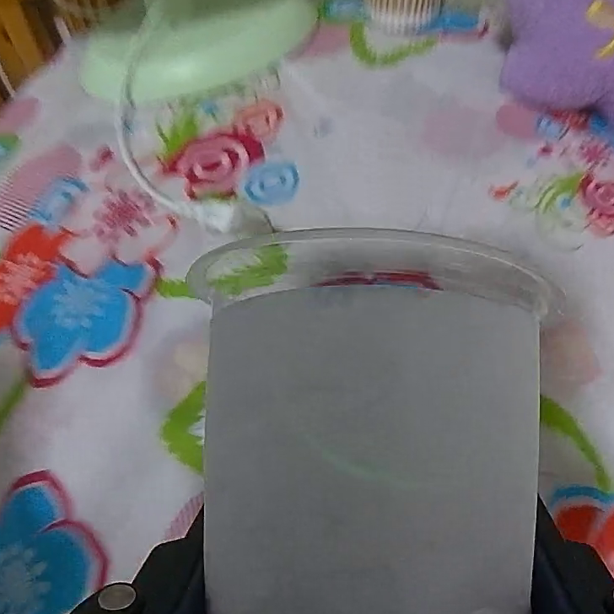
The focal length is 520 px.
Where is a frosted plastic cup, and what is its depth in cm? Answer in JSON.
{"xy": [374, 398], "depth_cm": 7.3}
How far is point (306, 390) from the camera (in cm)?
7.4
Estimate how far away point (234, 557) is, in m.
0.076
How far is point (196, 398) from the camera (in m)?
0.195
